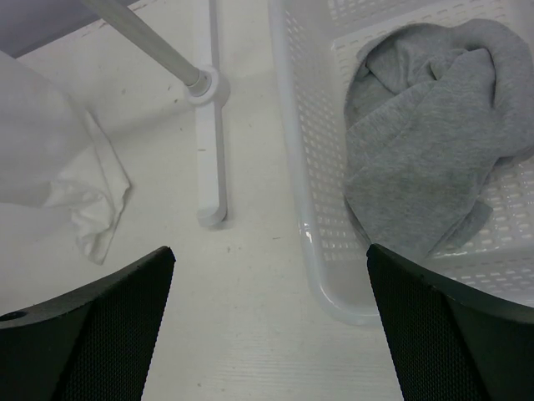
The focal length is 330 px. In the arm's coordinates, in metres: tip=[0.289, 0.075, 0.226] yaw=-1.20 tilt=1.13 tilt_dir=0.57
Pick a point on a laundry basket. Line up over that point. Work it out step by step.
Laundry basket: pixel (319, 35)
Where the gripper would land: (330, 258)
Error right in the picture ≈ -0.018 m
Error up in the picture ≈ 0.253 m
Picture right, in the arm's axes = (cos(yaw), sin(yaw)) = (cos(-1.20), sin(-1.20)) = (0.362, -0.932)
Picture up, in the arm's axes = (-sin(yaw), cos(yaw)) = (0.932, 0.362)
Move = error right × picture right + error up × picture up = -0.018 × (0.362, -0.932) + 0.253 × (0.932, 0.362) = (0.229, 0.108) m
New position = tip + move = (0.289, 0.075) + (0.229, 0.108) = (0.518, 0.183) m
Distance to move = √(0.229² + 0.108²) = 0.253 m
Lined up already (within 0.02 m)? 0.253 ≥ 0.02, so no
